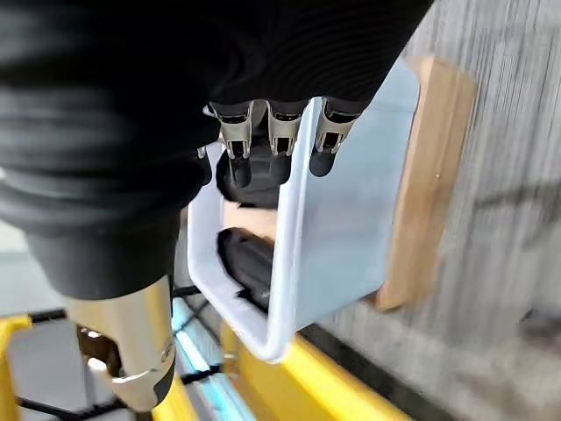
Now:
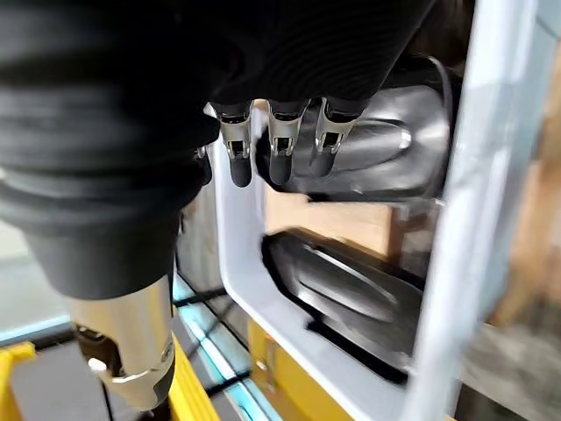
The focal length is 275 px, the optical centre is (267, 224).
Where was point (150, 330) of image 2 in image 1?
on the gripper
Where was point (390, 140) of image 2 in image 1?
hidden
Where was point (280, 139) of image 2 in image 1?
on the gripper
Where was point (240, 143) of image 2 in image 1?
on the gripper
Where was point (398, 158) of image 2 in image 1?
hidden
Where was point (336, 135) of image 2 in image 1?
on the gripper
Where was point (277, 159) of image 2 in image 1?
on the gripper
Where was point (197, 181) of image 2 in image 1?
on the gripper
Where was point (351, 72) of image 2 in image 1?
on the gripper
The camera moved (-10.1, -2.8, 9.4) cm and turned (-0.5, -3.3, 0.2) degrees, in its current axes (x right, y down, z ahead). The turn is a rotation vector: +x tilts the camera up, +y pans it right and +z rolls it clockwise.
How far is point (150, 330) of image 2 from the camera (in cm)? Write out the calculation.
Same point in image 1: it moves with the camera, so can't triangulate
Estimated depth: about 7.2 cm
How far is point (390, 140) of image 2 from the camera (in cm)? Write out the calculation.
Same point in image 1: hidden, so can't triangulate
Estimated depth: about 28.3 cm
